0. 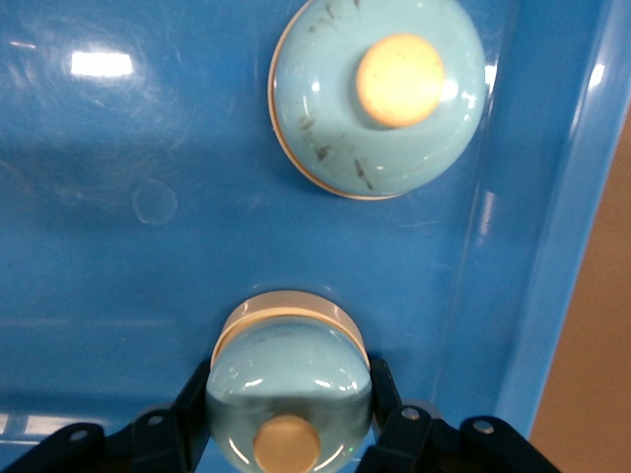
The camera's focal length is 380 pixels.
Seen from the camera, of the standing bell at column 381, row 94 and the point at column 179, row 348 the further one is the point at column 179, row 348.
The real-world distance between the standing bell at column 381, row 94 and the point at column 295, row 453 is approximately 10.4 cm.
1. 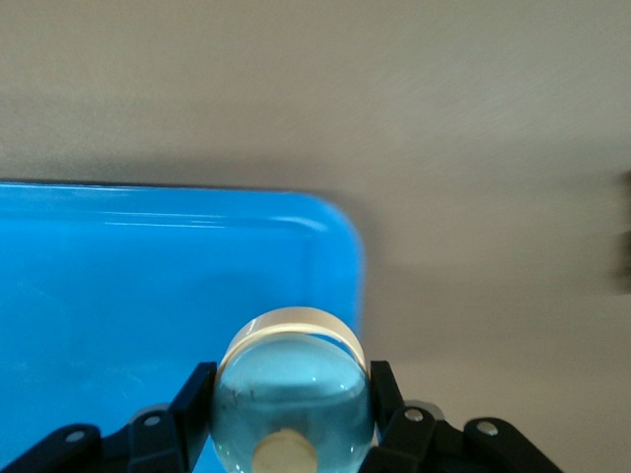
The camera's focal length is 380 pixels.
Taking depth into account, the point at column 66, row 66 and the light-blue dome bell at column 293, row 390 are 20.5 cm apart.
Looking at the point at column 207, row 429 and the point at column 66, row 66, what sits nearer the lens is the point at column 207, row 429.
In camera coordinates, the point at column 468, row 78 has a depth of 20.8 cm.
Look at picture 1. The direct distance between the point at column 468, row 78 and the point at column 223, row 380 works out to 19.5 cm.
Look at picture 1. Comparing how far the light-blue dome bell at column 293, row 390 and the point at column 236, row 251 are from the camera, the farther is the point at column 236, row 251.
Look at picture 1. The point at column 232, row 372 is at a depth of 12.9 cm.
